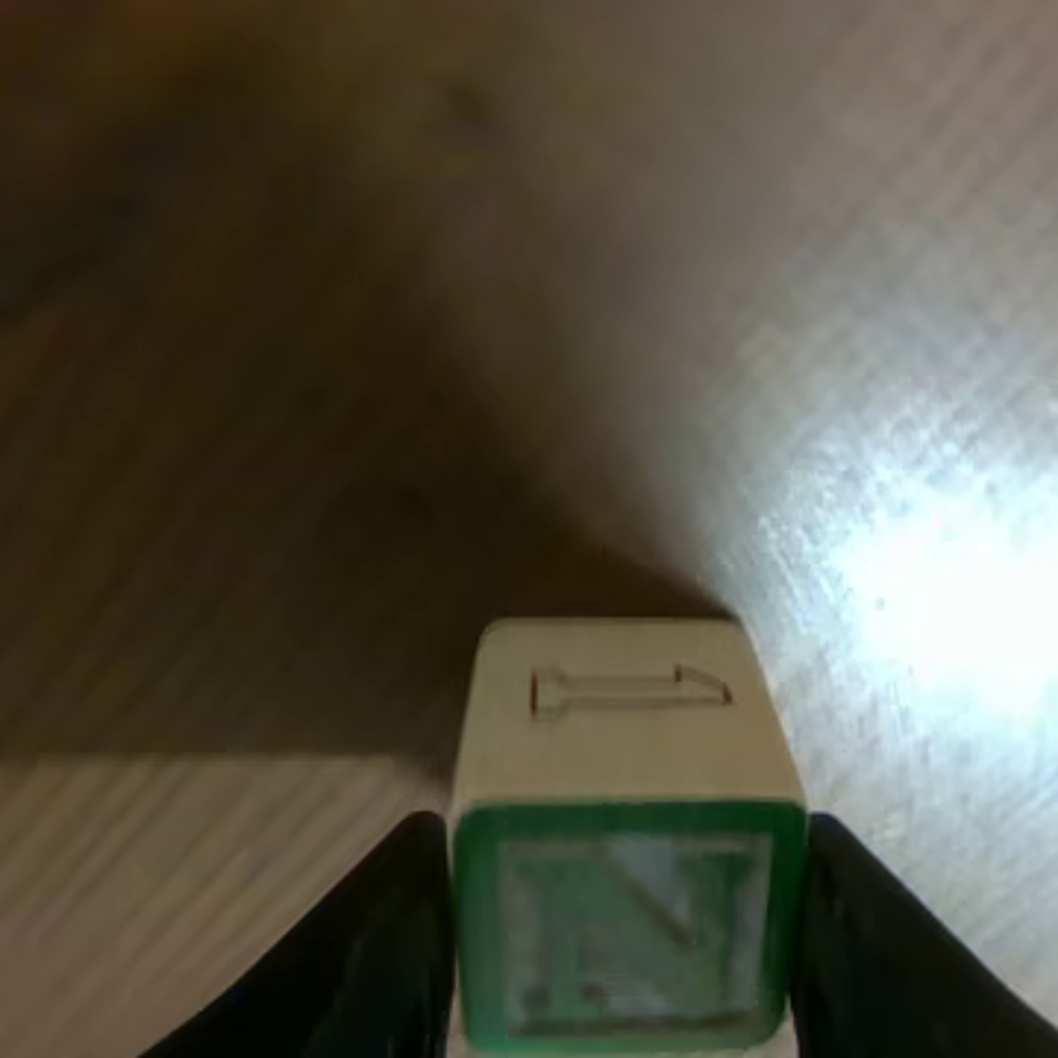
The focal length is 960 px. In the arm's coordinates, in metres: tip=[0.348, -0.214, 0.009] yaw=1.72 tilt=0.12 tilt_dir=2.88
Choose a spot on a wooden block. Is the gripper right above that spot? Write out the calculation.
Wooden block: pixel (633, 794)
Where the gripper would land: (599, 867)
Gap right in the picture: about 0.003 m
Gap up in the picture: about 0.018 m
Picture right, in the arm's axes = (cos(yaw), sin(yaw)) = (cos(1.72), sin(1.72)) = (-0.149, 0.989)
Picture up, in the arm's axes = (-sin(yaw), cos(yaw)) = (-0.989, -0.149)
Move = gap right * picture right + gap up * picture up = 0.003 * (-0.149, 0.989) + 0.018 * (-0.989, -0.149) = (-0.018, 0.000) m
New position = tip + move = (0.348, -0.214) + (-0.018, 0.000) = (0.330, -0.214) m
Length of the move = sqrt((-0.018)^2 + 0.000^2) = 0.018 m
Lined up (within 0.02 m)? 0.018 < 0.02, so yes
